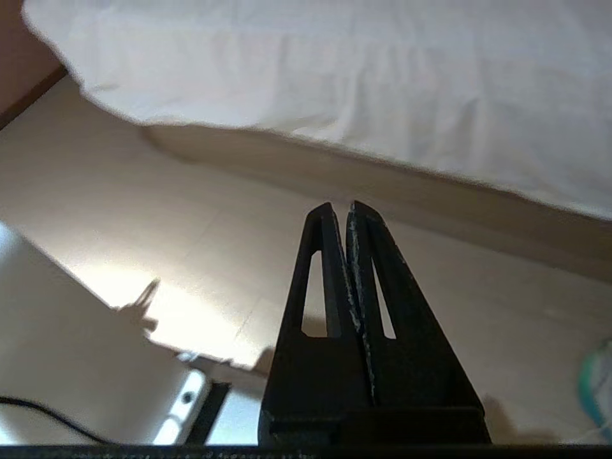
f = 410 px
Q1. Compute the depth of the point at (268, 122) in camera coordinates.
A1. Maybe 84.0 cm.

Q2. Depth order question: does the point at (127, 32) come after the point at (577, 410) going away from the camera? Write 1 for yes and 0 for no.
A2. 1

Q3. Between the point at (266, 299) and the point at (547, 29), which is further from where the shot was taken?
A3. Farther: the point at (266, 299)

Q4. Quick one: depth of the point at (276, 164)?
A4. 112.2 cm or so.

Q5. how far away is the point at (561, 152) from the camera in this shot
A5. 57.1 cm.

